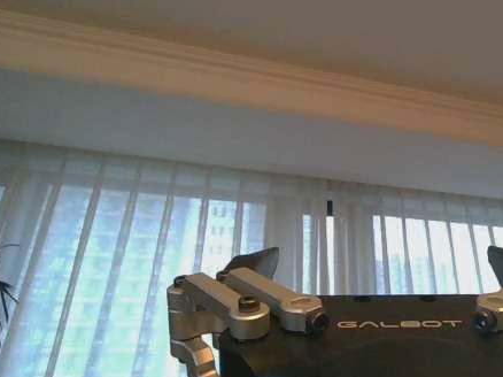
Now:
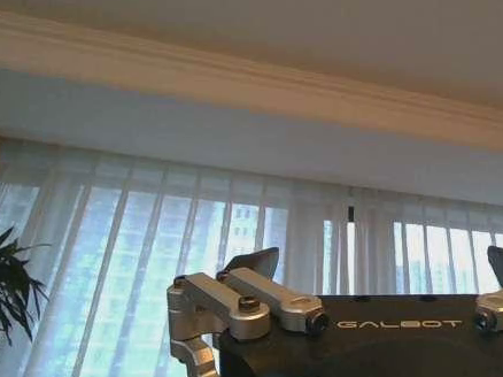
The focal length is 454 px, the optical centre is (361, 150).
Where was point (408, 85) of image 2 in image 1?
[385, 78]
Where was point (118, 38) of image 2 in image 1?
[86, 31]
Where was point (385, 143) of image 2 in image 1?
[363, 136]
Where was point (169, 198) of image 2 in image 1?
[143, 196]
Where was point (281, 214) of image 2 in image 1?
[260, 210]
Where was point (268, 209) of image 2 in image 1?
[246, 206]
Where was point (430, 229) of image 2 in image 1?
[408, 221]
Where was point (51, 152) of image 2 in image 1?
[16, 151]
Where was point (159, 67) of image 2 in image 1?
[130, 60]
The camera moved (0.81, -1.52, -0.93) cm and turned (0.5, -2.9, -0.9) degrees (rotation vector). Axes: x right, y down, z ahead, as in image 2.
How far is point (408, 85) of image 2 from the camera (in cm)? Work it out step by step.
Same point in image 1: (385, 78)
Lens distortion: small
With the camera's turn undone = (385, 78) rotated by (-0.5, 2.9, 0.9) degrees = (409, 82)
Parallax in y = 82 - 85 = -3 px, too small to triangulate
Depth: about 221.5 cm
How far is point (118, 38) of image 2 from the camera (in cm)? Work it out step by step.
Same point in image 1: (86, 31)
Lens distortion: small
With the camera's turn undone = (86, 31) rotated by (-0.5, 2.9, 0.9) degrees = (119, 35)
Parallax in y = 35 - 38 = -3 px, too small to triangulate
Depth: about 189.4 cm
